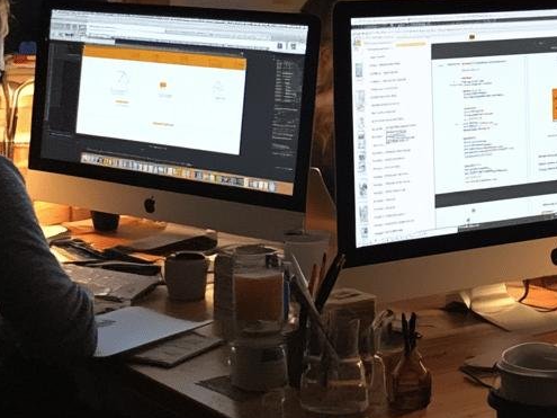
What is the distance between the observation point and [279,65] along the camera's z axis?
8.28 ft

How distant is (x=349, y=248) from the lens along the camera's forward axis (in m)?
1.95

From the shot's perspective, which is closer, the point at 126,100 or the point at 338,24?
the point at 338,24

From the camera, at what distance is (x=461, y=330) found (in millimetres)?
2176

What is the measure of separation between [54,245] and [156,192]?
0.89ft

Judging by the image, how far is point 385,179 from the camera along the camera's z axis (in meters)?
1.98

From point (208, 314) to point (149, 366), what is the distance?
0.97 feet

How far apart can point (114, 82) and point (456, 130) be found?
928mm

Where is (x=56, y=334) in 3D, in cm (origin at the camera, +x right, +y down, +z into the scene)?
(-31, 17, 204)

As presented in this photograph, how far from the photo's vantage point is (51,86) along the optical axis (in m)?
2.85

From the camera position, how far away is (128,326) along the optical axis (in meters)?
2.22

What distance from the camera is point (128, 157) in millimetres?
2756

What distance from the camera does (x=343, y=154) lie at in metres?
1.94

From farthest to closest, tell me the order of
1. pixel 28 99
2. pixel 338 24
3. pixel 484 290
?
pixel 28 99
pixel 484 290
pixel 338 24

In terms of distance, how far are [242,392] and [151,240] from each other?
1.03 metres

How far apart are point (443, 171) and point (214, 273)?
1.56 ft

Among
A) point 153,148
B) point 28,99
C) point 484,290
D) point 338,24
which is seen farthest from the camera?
point 28,99

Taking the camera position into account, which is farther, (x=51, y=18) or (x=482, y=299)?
(x=51, y=18)

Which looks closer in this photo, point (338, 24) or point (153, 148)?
point (338, 24)

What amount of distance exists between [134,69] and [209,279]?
0.43 meters

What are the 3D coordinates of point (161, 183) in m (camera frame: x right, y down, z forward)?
(-0.22, -0.05, 2.71)

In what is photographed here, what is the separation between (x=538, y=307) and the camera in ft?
7.57

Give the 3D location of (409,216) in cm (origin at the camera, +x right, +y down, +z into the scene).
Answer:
(18, 1, 200)
